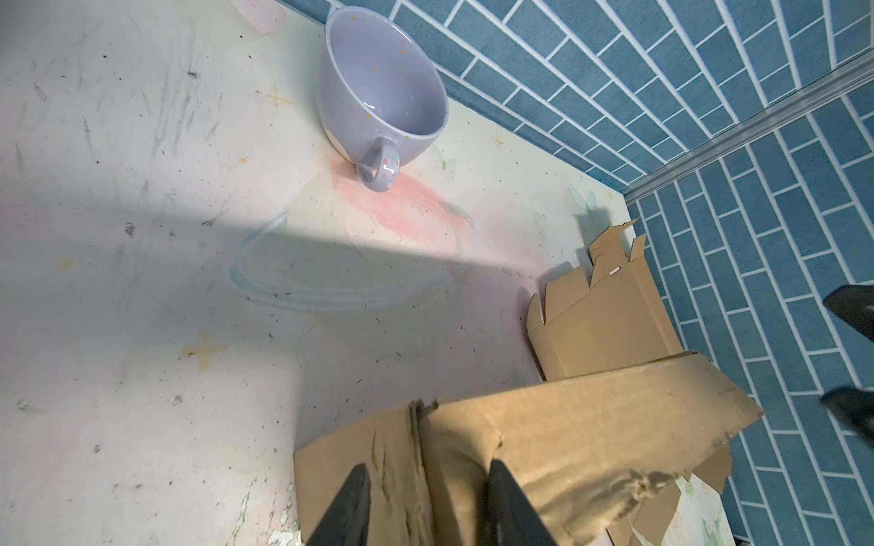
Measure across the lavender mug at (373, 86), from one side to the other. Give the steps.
Actual size ~ 12.4 cm
Edges: (326, 134), (416, 44)
Size in pixels = sqrt((416 - 326)**2 + (134 - 44)**2) = 127 px
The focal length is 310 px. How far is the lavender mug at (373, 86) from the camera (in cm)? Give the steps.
Depth = focal length * actual size / size in pixels = 310 * 12.4 / 127 = 30.3 cm
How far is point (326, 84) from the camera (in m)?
0.24
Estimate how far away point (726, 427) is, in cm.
19.4
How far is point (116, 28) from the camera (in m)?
0.23
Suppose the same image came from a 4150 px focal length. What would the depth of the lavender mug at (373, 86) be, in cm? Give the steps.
Depth = focal length * actual size / size in pixels = 4150 * 12.4 / 127 = 405.2 cm
